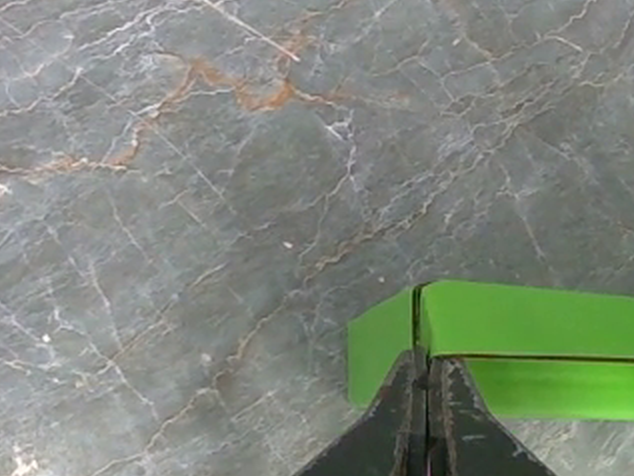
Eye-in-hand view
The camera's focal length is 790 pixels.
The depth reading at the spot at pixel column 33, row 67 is 23 centimetres.
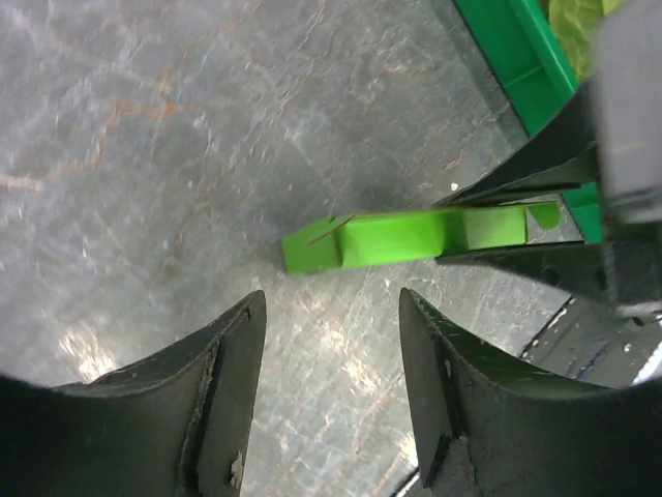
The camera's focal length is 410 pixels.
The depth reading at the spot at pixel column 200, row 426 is 8 centimetres.
